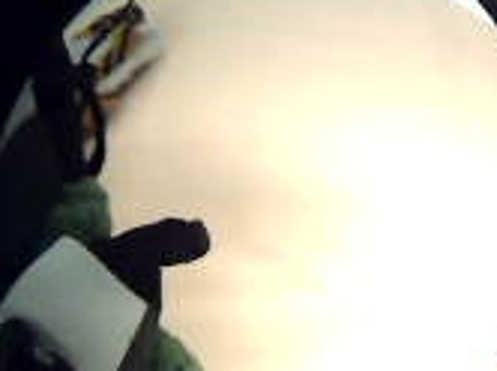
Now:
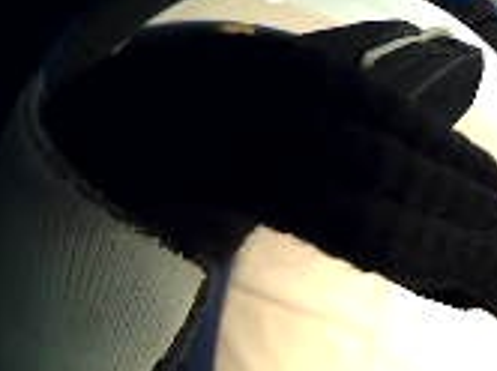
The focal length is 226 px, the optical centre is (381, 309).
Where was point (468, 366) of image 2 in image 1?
[352, 277]
